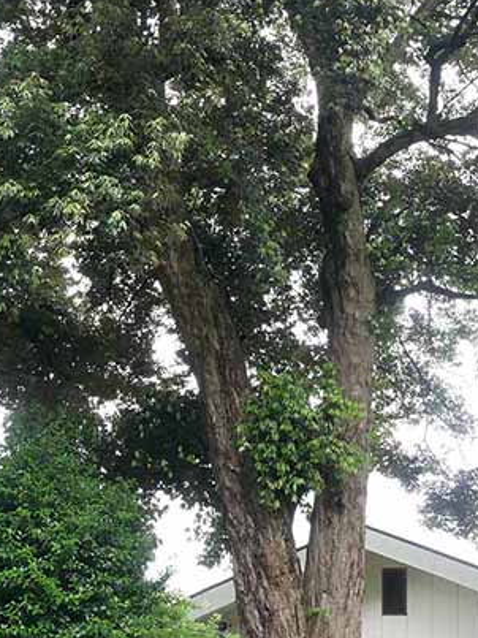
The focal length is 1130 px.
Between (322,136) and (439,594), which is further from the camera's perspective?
(439,594)

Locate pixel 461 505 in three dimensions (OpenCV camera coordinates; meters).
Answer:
(3.14, 2.63, 16.03)

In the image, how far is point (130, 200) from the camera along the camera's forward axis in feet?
31.6

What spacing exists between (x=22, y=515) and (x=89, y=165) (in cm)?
338

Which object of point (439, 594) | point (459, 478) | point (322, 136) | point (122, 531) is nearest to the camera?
point (122, 531)

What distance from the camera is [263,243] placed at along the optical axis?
12300mm

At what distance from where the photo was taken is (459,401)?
1643 cm

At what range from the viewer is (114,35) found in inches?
437

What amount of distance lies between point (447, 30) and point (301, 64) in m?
1.73

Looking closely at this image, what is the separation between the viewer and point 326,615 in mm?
11369

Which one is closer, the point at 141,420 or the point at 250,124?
the point at 250,124

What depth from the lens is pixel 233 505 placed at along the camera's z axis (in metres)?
11.7

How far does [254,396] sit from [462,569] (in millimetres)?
8913

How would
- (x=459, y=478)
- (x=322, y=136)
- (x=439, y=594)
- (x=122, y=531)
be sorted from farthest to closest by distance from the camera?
(x=439, y=594) → (x=459, y=478) → (x=322, y=136) → (x=122, y=531)

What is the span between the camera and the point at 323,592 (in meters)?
11.5

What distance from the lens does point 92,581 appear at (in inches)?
419

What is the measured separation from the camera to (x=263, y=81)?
499 inches

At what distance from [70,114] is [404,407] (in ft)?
26.2

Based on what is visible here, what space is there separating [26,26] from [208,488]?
629 cm

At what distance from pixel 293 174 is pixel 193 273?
1696mm

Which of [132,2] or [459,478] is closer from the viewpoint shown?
[132,2]

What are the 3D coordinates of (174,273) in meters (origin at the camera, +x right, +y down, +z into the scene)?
(-0.70, -0.50, 12.34)

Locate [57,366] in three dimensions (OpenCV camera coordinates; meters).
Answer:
(-2.43, 0.63, 15.33)
